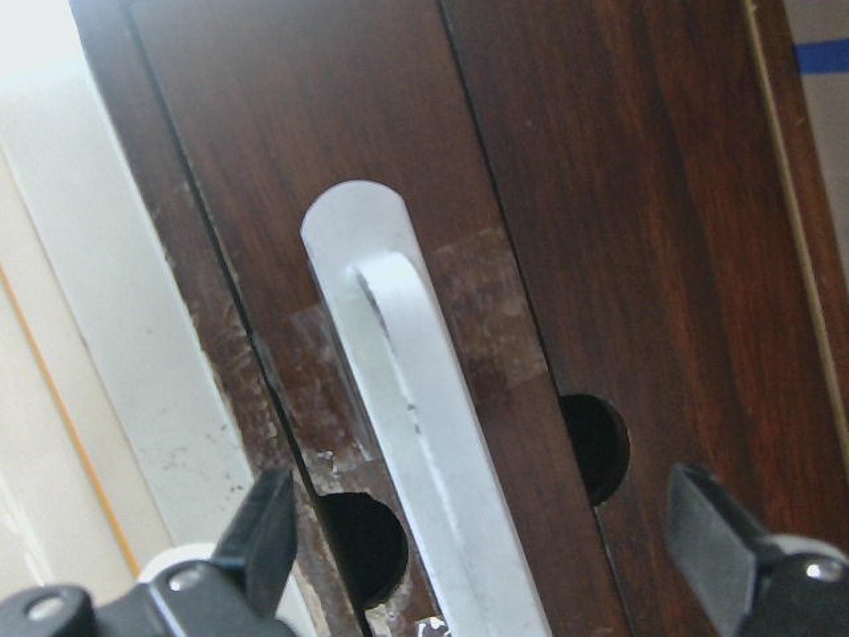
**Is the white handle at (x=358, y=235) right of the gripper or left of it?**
Left

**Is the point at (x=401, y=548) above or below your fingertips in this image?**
Below

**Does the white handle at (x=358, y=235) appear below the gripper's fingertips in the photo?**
No

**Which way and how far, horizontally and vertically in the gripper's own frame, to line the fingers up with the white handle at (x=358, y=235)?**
Left by 3.3 cm; up by 5.7 cm

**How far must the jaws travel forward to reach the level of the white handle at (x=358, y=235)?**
Approximately 2.2 cm

